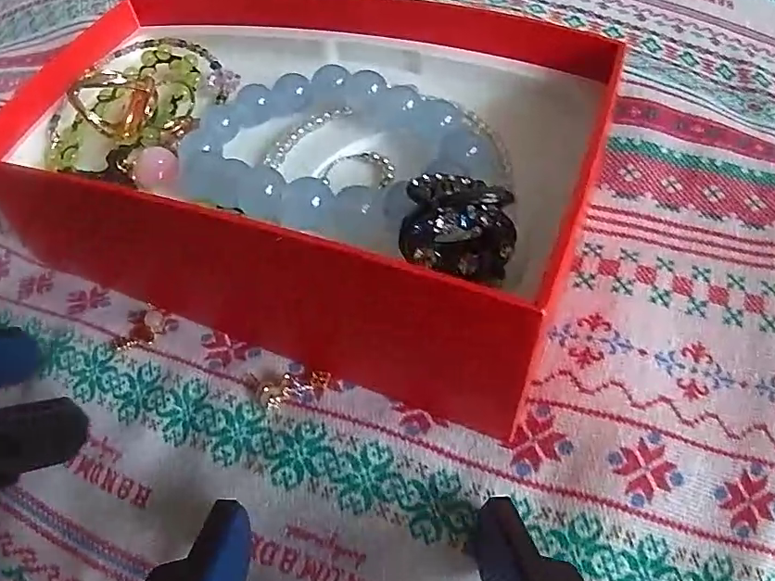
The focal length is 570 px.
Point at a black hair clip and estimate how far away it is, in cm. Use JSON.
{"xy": [457, 232], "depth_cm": 10.7}
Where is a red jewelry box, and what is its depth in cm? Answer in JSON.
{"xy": [452, 348], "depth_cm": 10.7}
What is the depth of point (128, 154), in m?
0.140
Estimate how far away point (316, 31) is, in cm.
15.7
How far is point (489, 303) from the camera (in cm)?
8.9
